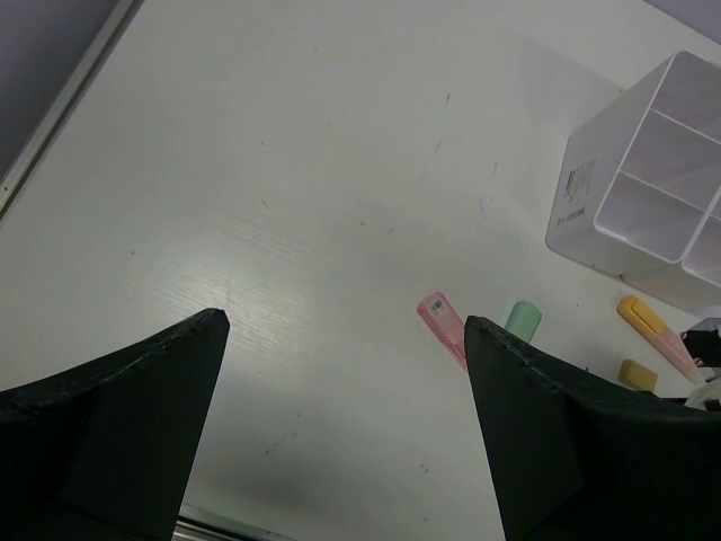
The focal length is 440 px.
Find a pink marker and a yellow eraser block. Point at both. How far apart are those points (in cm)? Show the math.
Pink marker: at (434, 309), depth ≈ 39.2 cm
Yellow eraser block: at (634, 374), depth ≈ 42.9 cm
Difference in the image plane ≈ 21.4 cm
Depth difference = 42.9 - 39.2 = 3.7 cm
Total distance = √(difference in the image plane² + depth difference²) = √(21.4² + 3.7²) = 21.7 cm
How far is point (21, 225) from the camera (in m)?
0.342
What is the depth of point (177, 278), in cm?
36.0
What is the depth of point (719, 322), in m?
0.281
